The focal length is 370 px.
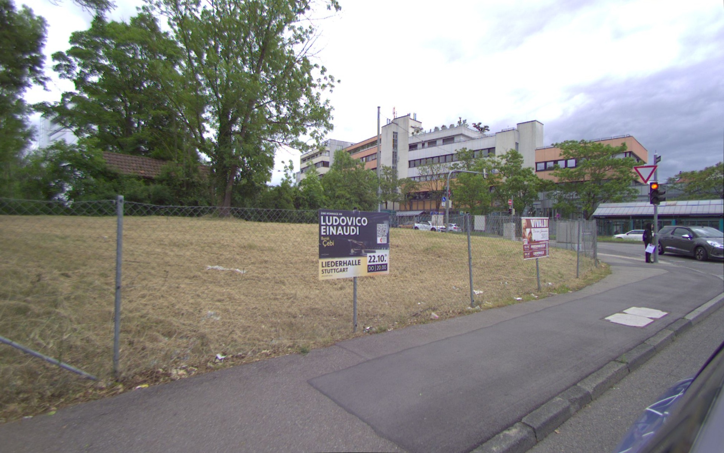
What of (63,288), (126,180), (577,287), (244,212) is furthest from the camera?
(244,212)

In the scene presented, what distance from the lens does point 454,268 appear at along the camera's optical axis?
9394 mm

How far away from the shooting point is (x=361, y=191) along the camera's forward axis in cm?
3258

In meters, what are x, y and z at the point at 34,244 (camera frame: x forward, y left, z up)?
(5.66, 4.88, -0.32)

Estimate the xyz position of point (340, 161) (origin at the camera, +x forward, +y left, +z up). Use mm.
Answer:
(34181, 1506, 5365)

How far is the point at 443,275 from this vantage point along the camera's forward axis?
8.66 meters

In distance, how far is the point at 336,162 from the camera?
34.7m

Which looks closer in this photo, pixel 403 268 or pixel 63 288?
pixel 63 288

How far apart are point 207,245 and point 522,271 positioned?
7.59 meters

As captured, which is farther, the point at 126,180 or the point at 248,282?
the point at 126,180

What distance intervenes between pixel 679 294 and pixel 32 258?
11123mm

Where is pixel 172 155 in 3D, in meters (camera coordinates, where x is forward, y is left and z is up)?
(26.17, 12.91, 4.47)

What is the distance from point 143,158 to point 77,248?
21.4m

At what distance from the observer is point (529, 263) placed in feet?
34.1

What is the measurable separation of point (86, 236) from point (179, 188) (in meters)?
17.4

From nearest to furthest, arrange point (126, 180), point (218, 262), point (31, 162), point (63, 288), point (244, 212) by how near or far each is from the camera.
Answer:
point (63, 288) → point (218, 262) → point (31, 162) → point (126, 180) → point (244, 212)

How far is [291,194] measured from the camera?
94.0ft

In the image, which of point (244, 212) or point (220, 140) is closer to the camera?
point (220, 140)

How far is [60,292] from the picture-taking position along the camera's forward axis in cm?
432

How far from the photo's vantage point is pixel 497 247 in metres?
13.2

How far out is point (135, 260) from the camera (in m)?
6.22

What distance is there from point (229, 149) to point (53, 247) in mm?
12262

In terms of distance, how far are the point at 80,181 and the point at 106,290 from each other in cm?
2009
